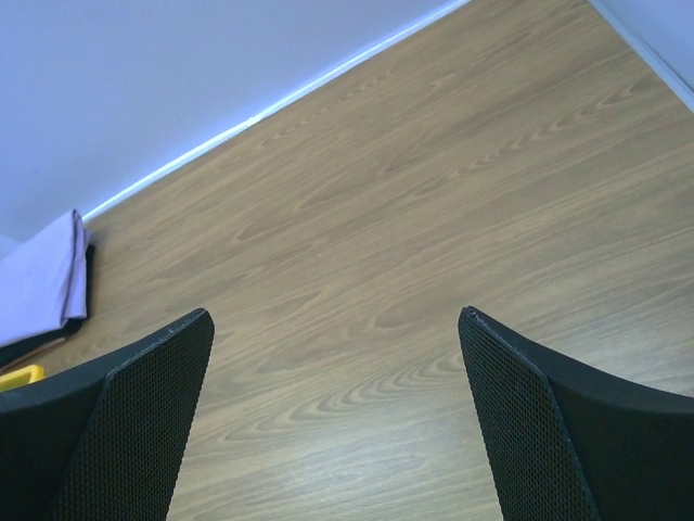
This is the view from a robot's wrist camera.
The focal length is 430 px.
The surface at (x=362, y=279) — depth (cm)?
Somewhere near 50.1 cm.

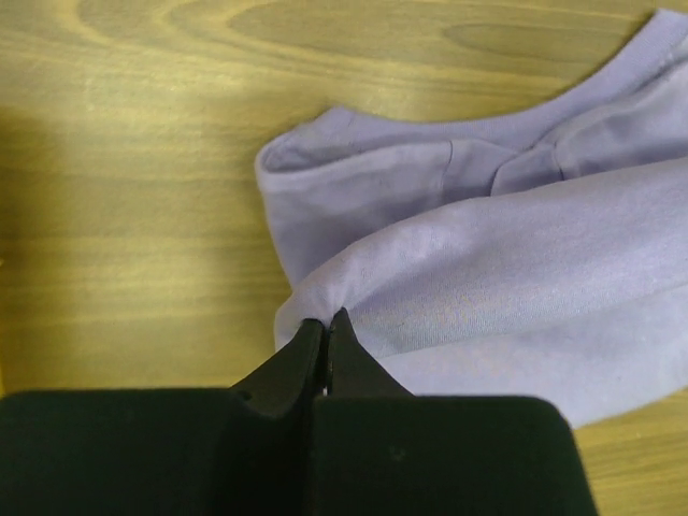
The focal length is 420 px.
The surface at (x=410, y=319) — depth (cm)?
Somewhere near 15.0 cm.

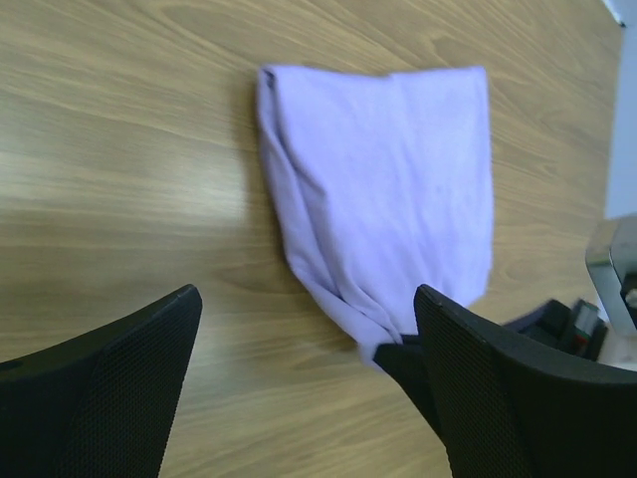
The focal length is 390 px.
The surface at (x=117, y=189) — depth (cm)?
Somewhere near 20.2 cm.

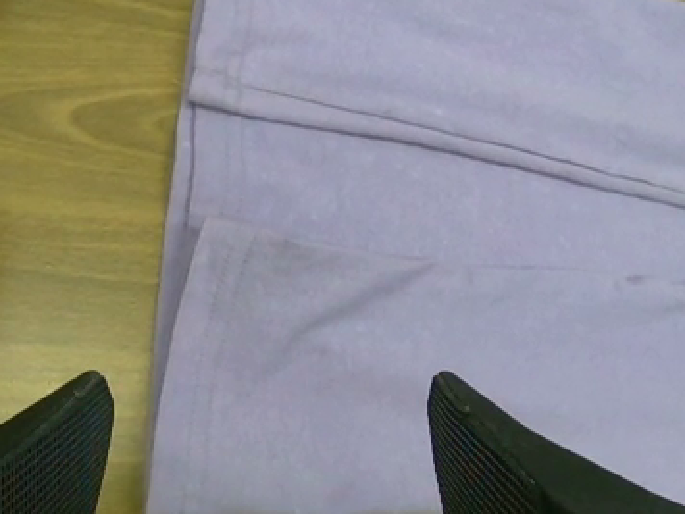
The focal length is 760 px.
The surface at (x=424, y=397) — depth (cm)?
Somewhere near 29.9 cm.

